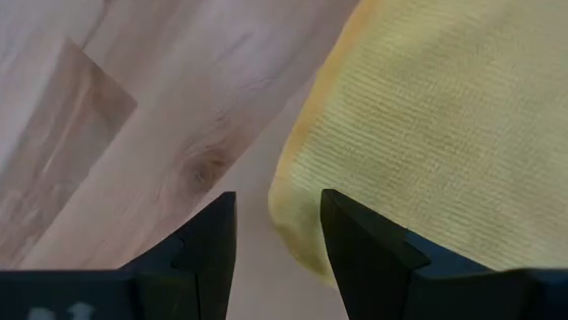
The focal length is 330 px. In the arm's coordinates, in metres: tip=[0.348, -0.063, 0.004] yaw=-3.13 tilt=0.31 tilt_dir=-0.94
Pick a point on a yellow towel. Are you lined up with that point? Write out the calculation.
Yellow towel: pixel (429, 133)
Going straight down, the gripper lands at: (279, 197)
Gap right in the image ~ 0.050 m
Gap up in the image ~ 0.023 m
Image right, in the arm's axes = (cos(yaw), sin(yaw)) = (cos(-3.13), sin(-3.13)) = (-1.000, -0.012)
Image up, in the arm's axes = (-sin(yaw), cos(yaw)) = (0.012, -1.000)
Move = gap right * image right + gap up * image up = 0.050 * (-1.000, -0.012) + 0.023 * (0.012, -1.000) = (-0.050, -0.024) m
Target = tip + move = (0.348, -0.063) + (-0.050, -0.024) = (0.298, -0.087) m
Distance to move = sqrt((-0.050)**2 + (-0.024)**2) = 0.055 m
Lined up (within 0.02 m)? 0.055 >= 0.02, so no
